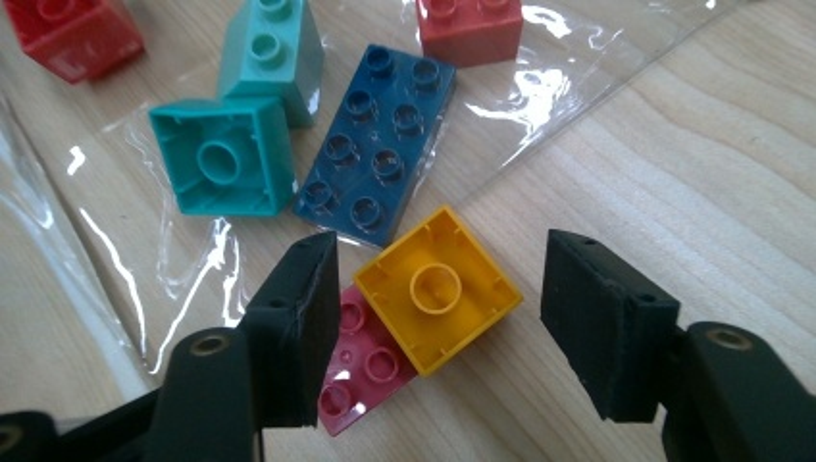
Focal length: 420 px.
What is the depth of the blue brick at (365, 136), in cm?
13.6
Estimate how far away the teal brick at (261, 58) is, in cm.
13.0
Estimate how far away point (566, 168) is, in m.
0.13
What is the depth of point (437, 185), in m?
0.14
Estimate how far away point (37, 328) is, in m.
0.14
